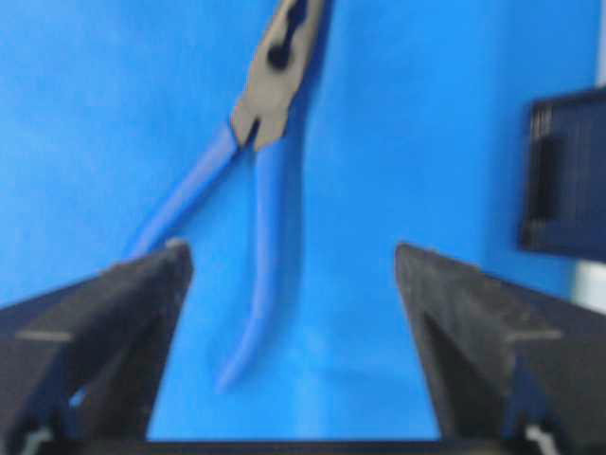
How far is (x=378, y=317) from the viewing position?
0.217 m

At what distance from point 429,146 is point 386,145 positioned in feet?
0.048

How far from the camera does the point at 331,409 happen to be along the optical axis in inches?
8.66

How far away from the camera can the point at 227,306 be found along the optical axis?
221 millimetres

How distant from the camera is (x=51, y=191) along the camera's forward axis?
22.2 centimetres

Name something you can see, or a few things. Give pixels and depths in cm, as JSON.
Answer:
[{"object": "nipper", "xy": [260, 190], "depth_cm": 21.3}]

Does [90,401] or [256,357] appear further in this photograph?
[256,357]

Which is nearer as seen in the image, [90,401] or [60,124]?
[90,401]

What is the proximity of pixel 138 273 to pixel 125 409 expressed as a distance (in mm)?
27

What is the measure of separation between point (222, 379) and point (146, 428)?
0.310ft

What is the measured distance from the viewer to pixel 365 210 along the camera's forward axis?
0.215 meters

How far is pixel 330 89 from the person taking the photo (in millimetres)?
214

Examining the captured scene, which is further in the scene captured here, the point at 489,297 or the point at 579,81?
the point at 579,81

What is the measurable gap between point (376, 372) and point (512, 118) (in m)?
0.099

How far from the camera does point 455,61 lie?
209 mm

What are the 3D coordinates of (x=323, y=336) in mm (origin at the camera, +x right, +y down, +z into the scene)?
(9, 36, 219)

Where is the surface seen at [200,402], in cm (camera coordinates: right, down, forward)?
(-3.6, 6.0, 22.4)

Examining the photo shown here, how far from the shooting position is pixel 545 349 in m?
0.084
